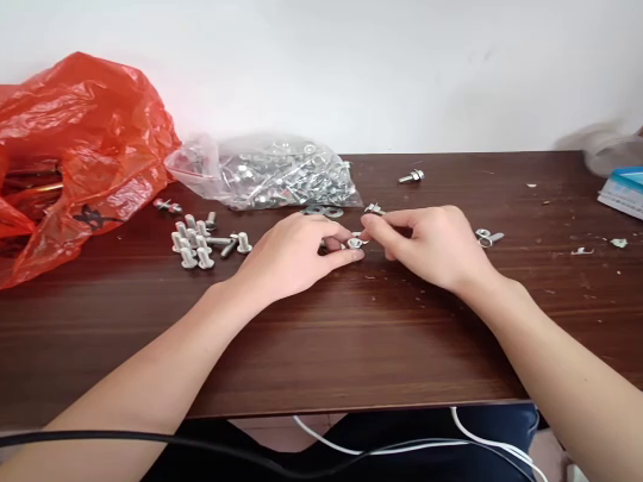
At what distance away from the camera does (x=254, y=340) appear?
28.3 cm

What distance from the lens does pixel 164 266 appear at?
0.340 metres

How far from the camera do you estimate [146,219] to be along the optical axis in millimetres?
388

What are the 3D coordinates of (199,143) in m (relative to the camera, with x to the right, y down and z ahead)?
(-0.117, -0.124, 0.361)

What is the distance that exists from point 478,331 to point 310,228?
16.6cm

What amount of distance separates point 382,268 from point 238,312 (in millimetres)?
149

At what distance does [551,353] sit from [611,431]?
0.176 ft

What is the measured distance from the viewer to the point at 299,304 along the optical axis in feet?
1.027

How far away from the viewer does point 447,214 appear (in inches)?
11.45

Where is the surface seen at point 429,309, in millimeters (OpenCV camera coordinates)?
(85, 72, 314)

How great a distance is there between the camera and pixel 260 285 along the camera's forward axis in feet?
0.860

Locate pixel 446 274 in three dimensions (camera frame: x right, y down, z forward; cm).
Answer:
(9.0, 3.2, 28.4)

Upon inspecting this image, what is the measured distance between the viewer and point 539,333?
25.6 cm

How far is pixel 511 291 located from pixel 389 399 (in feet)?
0.417

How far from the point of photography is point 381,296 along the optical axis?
0.321m

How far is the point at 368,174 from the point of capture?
47.5 cm
